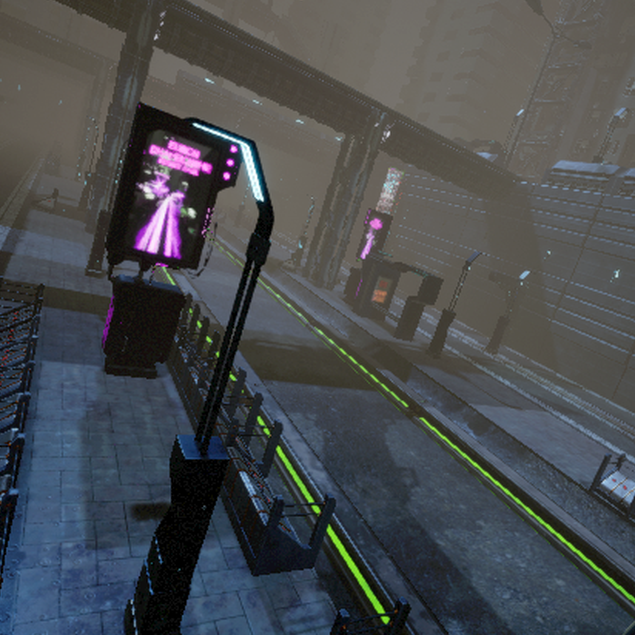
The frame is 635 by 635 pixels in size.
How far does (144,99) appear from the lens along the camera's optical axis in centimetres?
7492

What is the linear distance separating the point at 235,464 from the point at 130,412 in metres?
3.38

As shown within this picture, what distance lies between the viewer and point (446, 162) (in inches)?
1335

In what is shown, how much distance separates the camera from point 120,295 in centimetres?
1176

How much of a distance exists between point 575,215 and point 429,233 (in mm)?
15736

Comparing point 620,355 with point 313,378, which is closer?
point 313,378

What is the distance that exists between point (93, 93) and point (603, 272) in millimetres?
53057

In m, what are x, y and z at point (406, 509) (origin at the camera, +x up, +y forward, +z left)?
(-4.83, 12.14, -2.27)

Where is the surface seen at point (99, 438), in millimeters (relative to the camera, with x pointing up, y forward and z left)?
(-2235, 9659, 3934)

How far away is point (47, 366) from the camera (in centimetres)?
1187

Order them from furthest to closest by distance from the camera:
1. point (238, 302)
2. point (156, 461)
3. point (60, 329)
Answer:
point (60, 329)
point (156, 461)
point (238, 302)

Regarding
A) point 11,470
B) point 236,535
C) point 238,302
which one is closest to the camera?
point 238,302

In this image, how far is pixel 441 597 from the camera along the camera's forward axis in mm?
9404

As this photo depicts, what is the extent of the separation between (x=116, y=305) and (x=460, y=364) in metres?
17.6

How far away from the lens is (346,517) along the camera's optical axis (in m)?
9.90

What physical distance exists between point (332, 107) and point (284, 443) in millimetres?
23385

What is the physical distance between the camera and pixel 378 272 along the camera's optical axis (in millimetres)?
28063

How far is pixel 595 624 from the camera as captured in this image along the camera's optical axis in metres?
9.72

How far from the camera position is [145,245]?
38.8 feet

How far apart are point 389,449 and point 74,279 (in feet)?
41.3

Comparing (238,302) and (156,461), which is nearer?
(238,302)

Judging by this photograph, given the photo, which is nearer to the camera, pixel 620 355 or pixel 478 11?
pixel 620 355

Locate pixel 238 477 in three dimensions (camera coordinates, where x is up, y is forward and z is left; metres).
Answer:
(-2.67, 8.44, 1.27)
